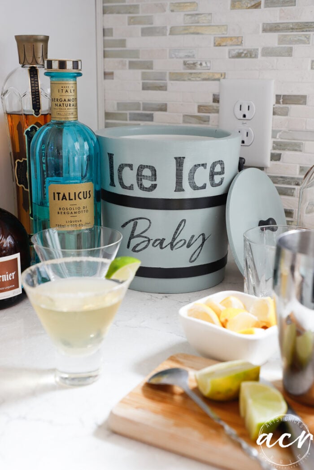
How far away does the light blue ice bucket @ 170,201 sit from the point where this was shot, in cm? Maybe 99.3 cm.
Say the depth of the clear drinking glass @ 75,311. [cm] It's about 77.9 cm away.
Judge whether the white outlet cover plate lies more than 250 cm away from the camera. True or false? False.
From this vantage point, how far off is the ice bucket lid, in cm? About 105.0 cm.
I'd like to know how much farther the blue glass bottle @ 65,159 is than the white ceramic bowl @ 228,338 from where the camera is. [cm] I'd say 17.1 cm.
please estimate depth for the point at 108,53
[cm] I'd say 128.6 cm.
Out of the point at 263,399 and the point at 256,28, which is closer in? The point at 263,399.
